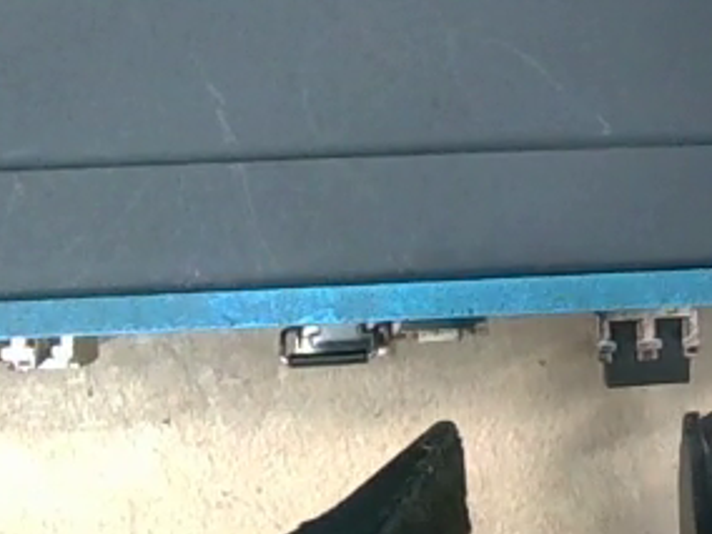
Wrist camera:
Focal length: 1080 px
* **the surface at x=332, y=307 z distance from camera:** 5 inches.
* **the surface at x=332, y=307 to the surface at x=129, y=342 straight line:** 2 inches.
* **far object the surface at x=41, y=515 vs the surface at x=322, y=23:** The surface at x=41, y=515.
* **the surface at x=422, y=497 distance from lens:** 5 inches.
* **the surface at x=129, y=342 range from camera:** 7 inches.
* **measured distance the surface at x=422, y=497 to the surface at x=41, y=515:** 4 inches.
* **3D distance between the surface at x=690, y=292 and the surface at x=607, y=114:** 1 inch.
